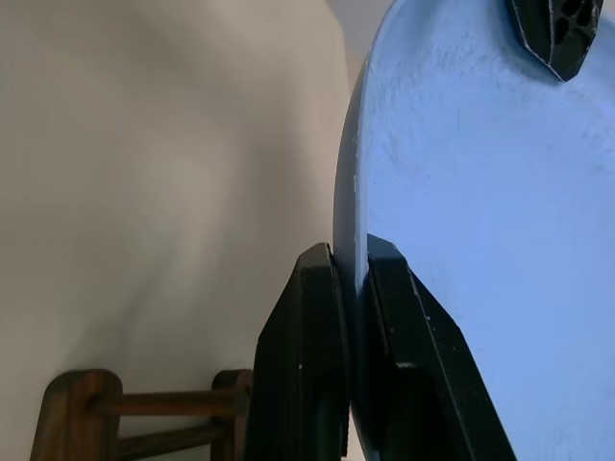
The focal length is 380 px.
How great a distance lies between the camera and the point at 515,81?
0.137 m

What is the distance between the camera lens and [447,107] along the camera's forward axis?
12.3cm

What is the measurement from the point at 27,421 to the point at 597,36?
273mm

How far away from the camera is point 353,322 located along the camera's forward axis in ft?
0.228

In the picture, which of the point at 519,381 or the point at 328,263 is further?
the point at 519,381

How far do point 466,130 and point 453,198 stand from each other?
0.026 metres

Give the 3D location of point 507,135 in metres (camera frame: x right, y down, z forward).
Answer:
(0.074, -0.034, 0.136)

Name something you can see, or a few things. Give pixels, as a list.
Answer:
- dark wooden dish rack (145, 414)

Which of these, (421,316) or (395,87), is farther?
(395,87)

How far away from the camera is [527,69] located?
139 millimetres

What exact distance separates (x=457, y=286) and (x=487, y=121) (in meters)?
0.061

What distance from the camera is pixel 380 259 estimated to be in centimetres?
7.3

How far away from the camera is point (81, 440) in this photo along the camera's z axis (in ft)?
0.503

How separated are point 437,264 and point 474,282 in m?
0.015

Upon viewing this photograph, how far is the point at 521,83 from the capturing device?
13.9cm

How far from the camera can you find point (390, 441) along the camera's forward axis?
63mm

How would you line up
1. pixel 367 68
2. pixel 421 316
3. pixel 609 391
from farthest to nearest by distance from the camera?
pixel 609 391 → pixel 367 68 → pixel 421 316

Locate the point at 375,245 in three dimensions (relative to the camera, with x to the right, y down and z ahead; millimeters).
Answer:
(15, 3, 78)
